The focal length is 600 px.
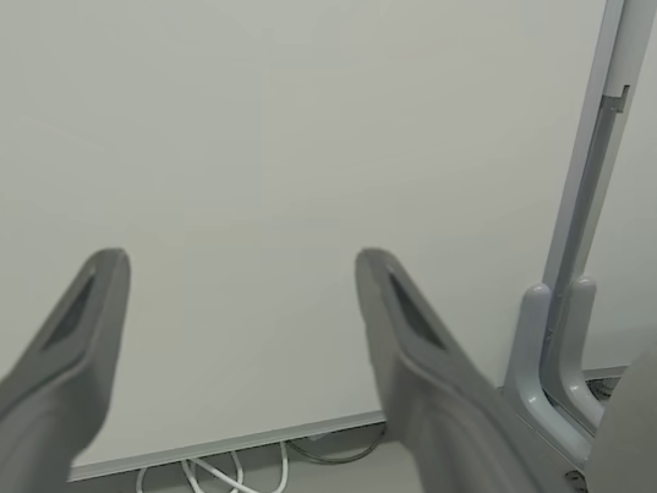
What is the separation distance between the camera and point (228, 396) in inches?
28.15

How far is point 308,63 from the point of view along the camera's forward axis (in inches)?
23.09

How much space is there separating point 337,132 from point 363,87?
2.10 inches

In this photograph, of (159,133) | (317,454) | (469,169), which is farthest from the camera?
(317,454)

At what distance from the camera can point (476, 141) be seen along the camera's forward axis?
0.700 metres

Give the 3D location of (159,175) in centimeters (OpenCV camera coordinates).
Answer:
(-16.6, -7.0, 57.3)

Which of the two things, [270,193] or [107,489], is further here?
[107,489]

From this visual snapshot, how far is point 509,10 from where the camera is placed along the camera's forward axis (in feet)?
2.130

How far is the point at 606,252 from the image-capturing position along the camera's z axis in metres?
0.865

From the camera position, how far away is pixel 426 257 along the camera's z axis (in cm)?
74.1

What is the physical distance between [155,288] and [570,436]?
0.578 m

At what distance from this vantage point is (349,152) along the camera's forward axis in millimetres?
644

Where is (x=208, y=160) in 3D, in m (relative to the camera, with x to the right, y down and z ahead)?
(-0.120, -0.086, 0.586)

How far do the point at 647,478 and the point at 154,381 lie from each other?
49.8 centimetres

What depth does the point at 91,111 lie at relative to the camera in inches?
20.62

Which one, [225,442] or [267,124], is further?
[225,442]

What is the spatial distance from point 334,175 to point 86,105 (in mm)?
264

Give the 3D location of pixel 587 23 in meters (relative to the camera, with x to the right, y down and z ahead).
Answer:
(0.288, -0.250, 0.694)

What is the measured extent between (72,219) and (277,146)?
0.215m

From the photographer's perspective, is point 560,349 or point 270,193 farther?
point 560,349

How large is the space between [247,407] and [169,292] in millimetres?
194

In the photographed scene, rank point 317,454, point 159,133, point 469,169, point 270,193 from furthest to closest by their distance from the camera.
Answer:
point 317,454 → point 469,169 → point 270,193 → point 159,133

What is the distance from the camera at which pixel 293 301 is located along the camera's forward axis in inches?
27.31
